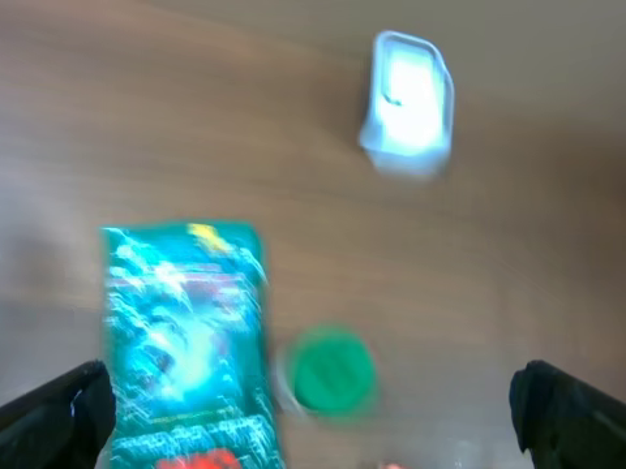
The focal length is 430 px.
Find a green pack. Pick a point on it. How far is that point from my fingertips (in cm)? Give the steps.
Where the fingertips would meet: at (315, 385), depth ~ 9.5 cm
Green pack: at (183, 274), depth ~ 39.4 cm
Ahead = object depth - fingertip depth = 39.4 - 9.5 = 29.9 cm
Right of the fingertips ~ -12.6 cm
Down from the fingertips ~ 0.2 cm
Straight-line distance = sqrt(ahead**2 + right**2 + down**2) = sqrt(29.9**2 + (-12.6)**2 + 0.2**2) = 32.4 cm
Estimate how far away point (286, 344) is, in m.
0.410
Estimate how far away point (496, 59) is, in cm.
56.7
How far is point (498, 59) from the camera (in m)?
0.567
